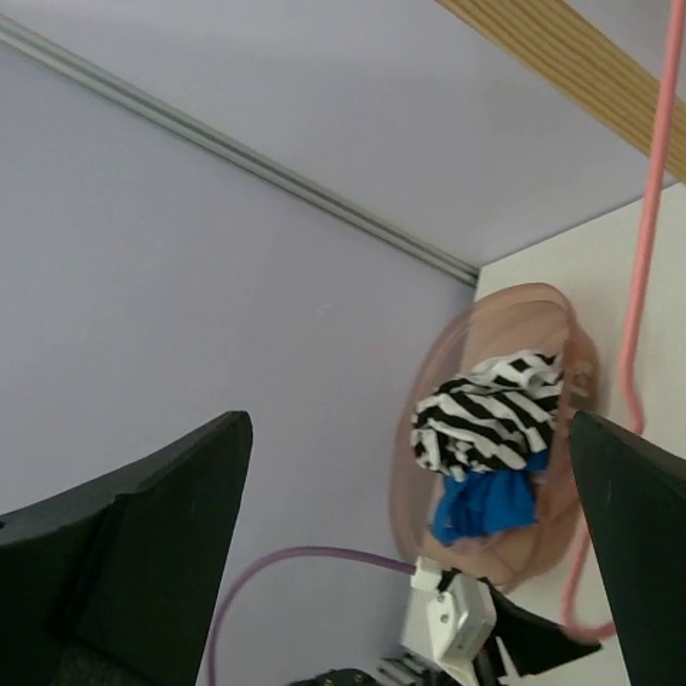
The wooden rail at (623, 93), left or right of the fingertips, and how much in cm?
right by 16.6
Along the line the hand is pointing, how far ahead of the fingertips does the wooden rail at (623, 93) lie in cm? Leave out the unit.
35.1
